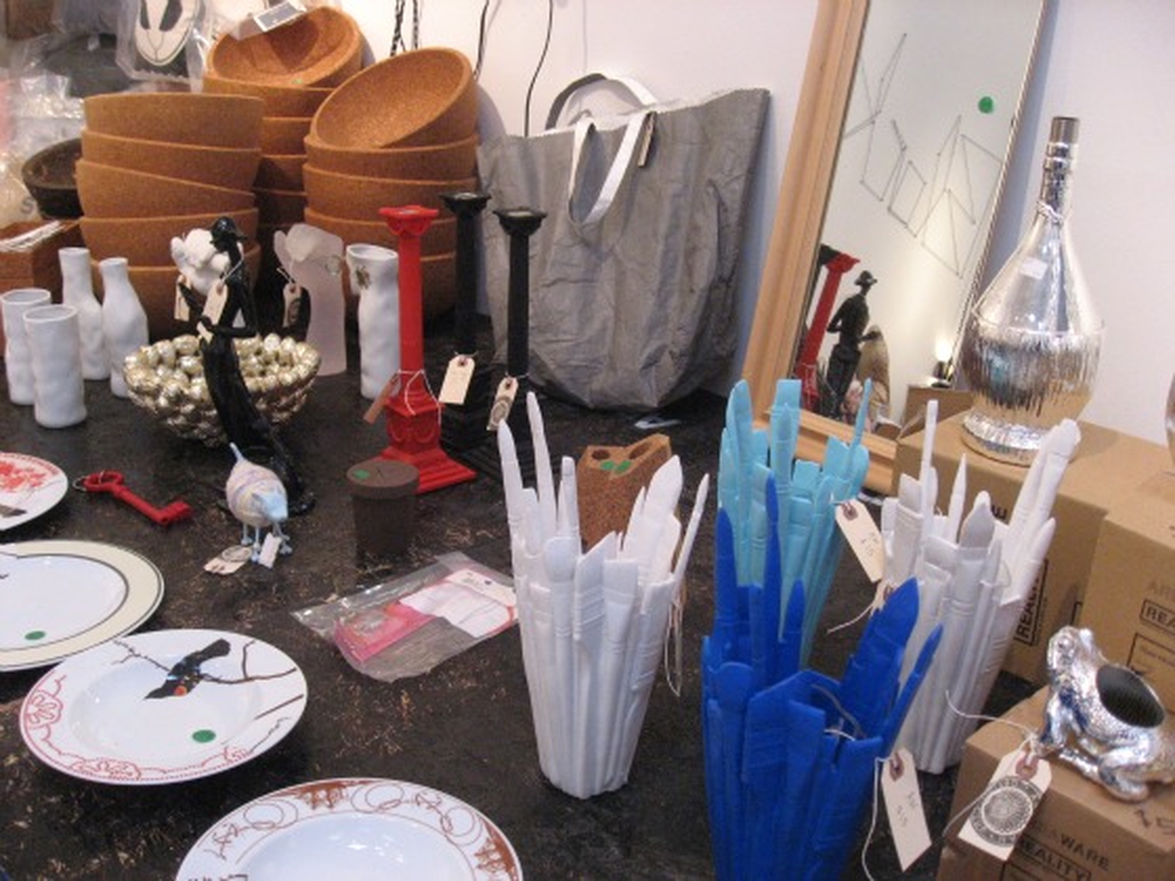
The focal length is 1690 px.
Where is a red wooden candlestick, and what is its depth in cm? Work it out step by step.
Pixel: (414, 382)
Endpoints: (403, 208), (426, 491)
Apparent size = √((426 - 403)² + (491 - 208)²) = 284 px
Physical size ≈ 31.2 cm
Depth = focal length × physical size / apparent size = 1690 × 31.2 / 284 = 185.7 cm
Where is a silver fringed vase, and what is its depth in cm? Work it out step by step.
Pixel: (1031, 328)
Endpoints: (1010, 462), (1069, 118)
Apparent size = √((1069 - 1010)² + (462 - 118)²) = 349 px
Physical size ≈ 32.6 cm
Depth = focal length × physical size / apparent size = 1690 × 32.6 / 349 = 157.9 cm
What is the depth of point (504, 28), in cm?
236.1
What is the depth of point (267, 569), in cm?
168.5
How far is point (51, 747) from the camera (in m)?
1.378
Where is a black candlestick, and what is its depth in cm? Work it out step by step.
Pixel: (517, 342)
Endpoints: (500, 479), (523, 208)
Apparent size = √((523 - 500)² + (479 - 208)²) = 272 px
Physical size ≈ 30.2 cm
Depth = focal length × physical size / apparent size = 1690 × 30.2 / 272 = 187.6 cm
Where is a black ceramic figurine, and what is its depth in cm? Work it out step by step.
Pixel: (229, 370)
Endpoints: (212, 225), (290, 512)
Apparent size = √((290 - 212)² + (512 - 225)²) = 297 px
Physical size ≈ 31.8 cm
Depth = focal length × physical size / apparent size = 1690 × 31.8 / 297 = 180.9 cm
